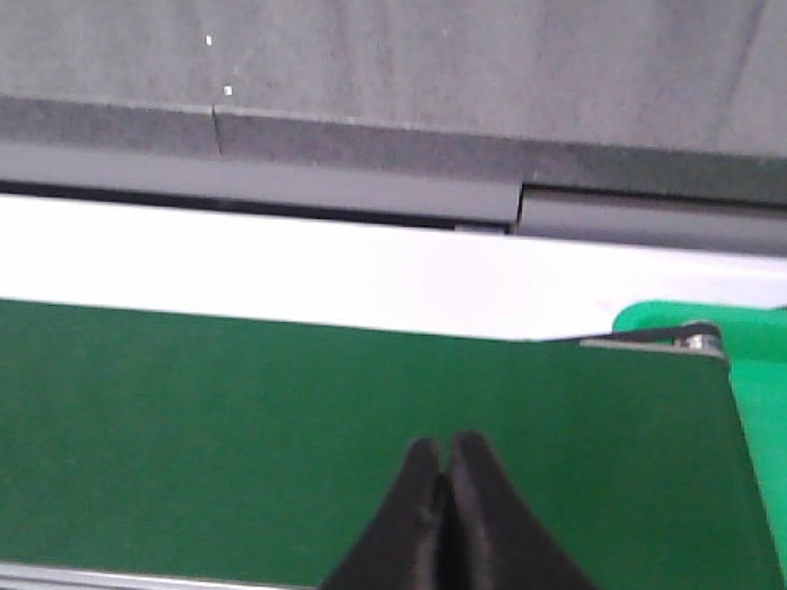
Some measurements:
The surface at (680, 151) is 8.9cm above the work surface.
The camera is 38.0cm above the work surface.
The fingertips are 27.7cm off the work surface.
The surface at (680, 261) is 0.0cm above the work surface.
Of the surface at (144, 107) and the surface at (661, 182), the surface at (144, 107) is higher.
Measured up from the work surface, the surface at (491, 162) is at 6.5cm.
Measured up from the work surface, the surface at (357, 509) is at 7.2cm.
